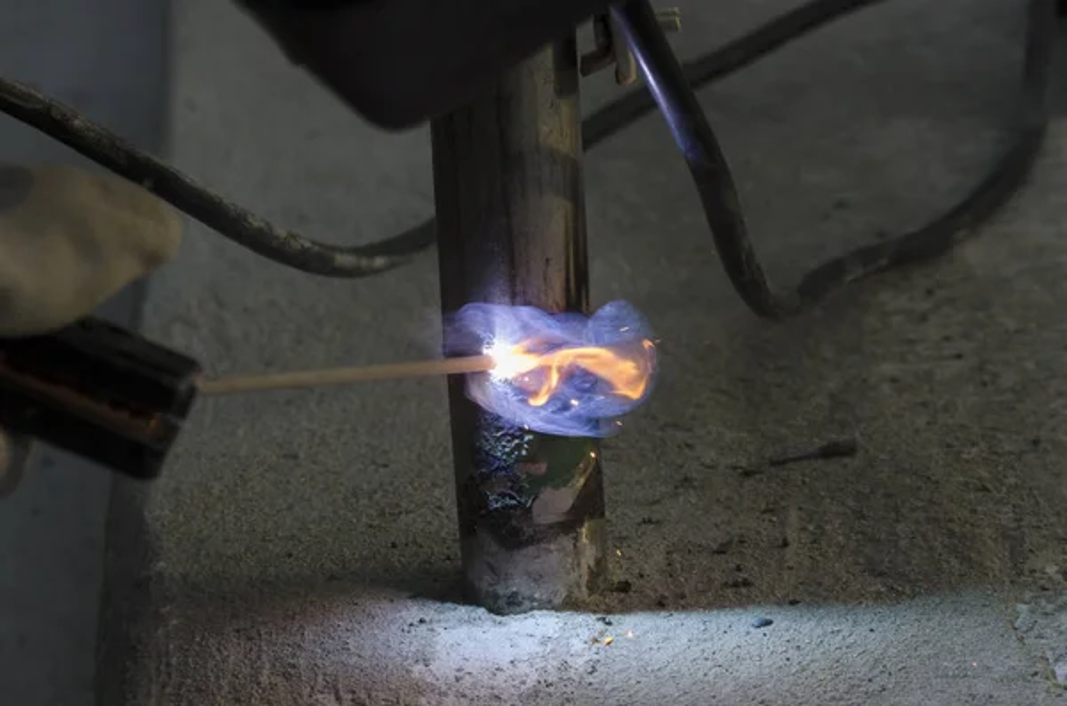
Quick question, how long is the metal debris on ground at (818, 452)?
[A] 4 cm
[B] 6 cm
B
How far back from the lens is the metal debris on ground at (818, 452)?
[A] 121 cm
[B] 65 cm
A
